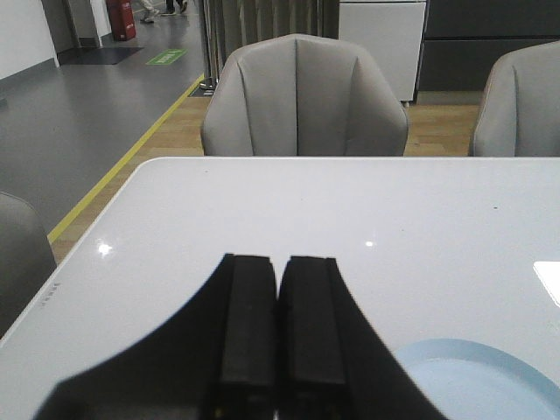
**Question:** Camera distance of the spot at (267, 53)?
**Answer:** I'd say 106.7 cm.

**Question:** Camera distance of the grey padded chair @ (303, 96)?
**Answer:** I'd say 109.4 cm.

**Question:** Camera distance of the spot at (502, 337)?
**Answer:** I'd say 45.8 cm.

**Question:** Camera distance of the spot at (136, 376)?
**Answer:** I'd say 6.6 cm.

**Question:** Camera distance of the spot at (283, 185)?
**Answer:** I'd say 75.7 cm.

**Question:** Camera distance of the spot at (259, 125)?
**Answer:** I'd say 107.8 cm.

